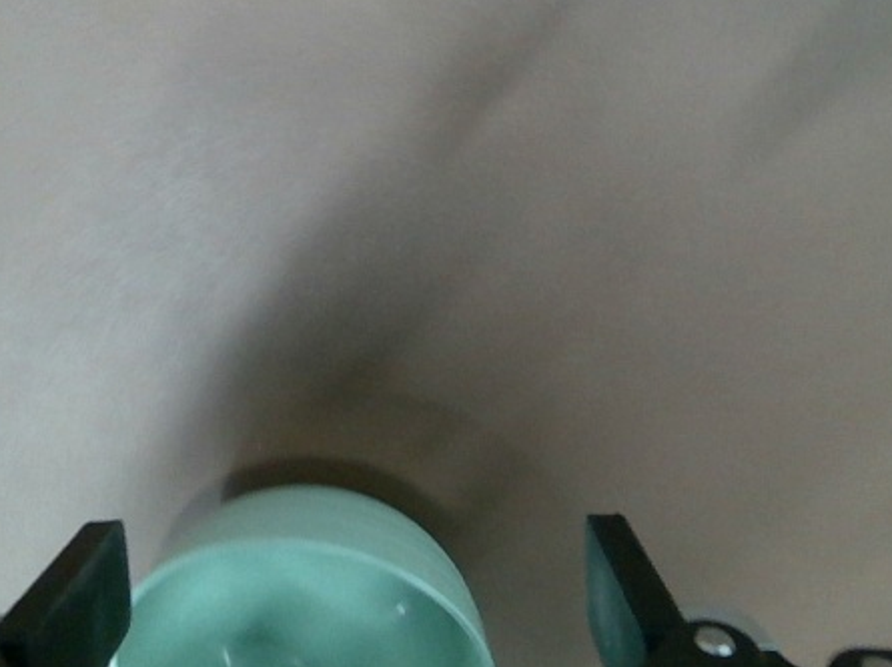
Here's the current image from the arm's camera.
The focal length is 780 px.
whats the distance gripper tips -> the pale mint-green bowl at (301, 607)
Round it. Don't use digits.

Sixteen centimetres

